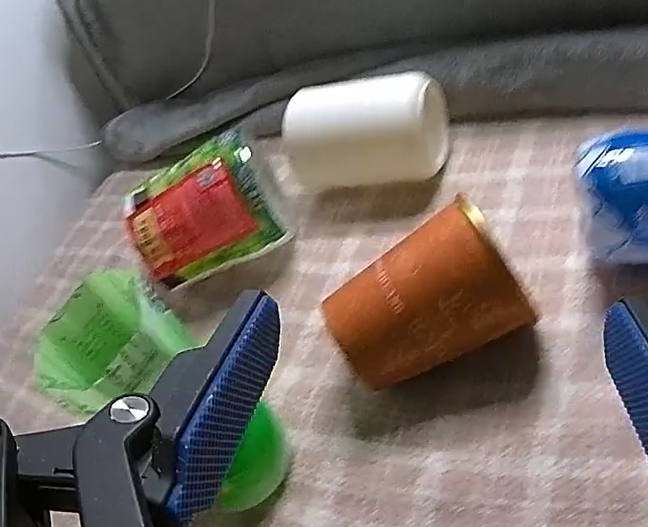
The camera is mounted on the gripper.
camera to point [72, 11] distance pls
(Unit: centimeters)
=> 55.9 centimeters
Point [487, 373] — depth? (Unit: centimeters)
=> 25.1 centimeters
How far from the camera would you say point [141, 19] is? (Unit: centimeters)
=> 50.5 centimeters
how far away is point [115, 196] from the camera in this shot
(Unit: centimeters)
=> 54.9 centimeters
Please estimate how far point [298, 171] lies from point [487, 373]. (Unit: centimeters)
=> 18.9 centimeters
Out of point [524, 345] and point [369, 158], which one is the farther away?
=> point [369, 158]
